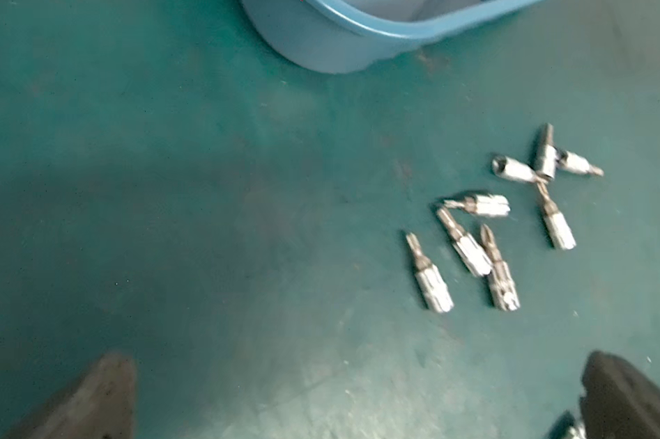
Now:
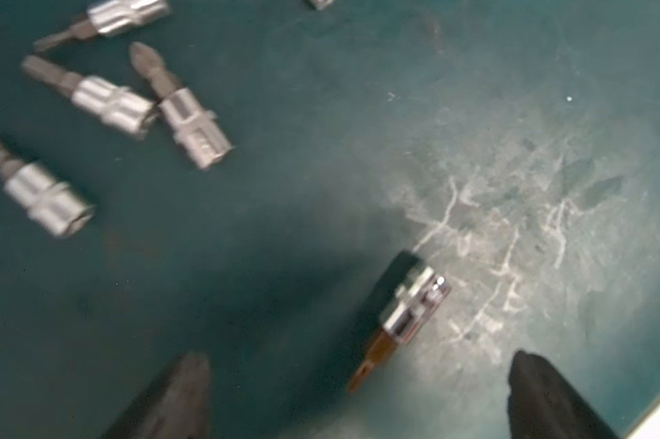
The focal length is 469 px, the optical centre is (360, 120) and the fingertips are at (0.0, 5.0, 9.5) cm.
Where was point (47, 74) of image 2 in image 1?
[447, 222]
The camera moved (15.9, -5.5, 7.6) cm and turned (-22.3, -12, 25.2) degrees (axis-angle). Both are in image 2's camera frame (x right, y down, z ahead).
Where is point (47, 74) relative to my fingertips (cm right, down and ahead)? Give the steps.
Same point in image 1: (447, 222)
Lens distortion: small
Corrected for the turn = (447, 222) rotated by (22.3, 12, -25.2) degrees = (551, -31)
Shift in x = 551 - 47 = 504 px
Pixels from centre = 551 - 360 = 191 px
Depth = (focal length × move right - pixels from centre × move ahead) / shift = (469 × 15.9 - 191 × 7.6) / 504 = (7457.1 - 1451.6) / 504 = 6005.5 / 504 = 11.9 cm
Right of the camera = (x - centre x) × depth / focal length = (47 - 360) × 11.9 / 469 = -7.9 cm
Down from the camera = (y - centre y) × depth / focal length = (74 - 120) × 11.9 / 469 = -1.2 cm
Offset = (right, down, depth) - fingertips = (-7.9, -1.2, 11.9) - (0.0, 5.0, 9.5) = (-7.9, -6.2, 2.4) cm
Is that point where the fingertips would close? no
